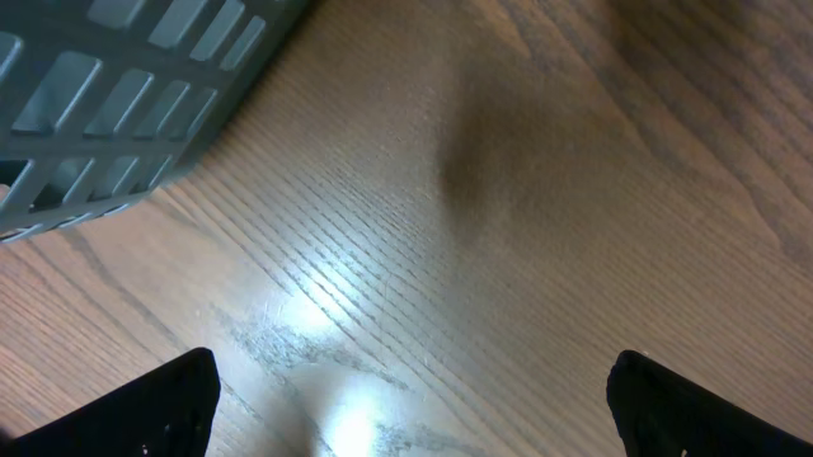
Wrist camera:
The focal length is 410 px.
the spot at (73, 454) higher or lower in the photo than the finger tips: lower
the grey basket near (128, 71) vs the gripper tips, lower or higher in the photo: higher
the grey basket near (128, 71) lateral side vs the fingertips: left
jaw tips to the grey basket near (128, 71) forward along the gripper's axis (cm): 6
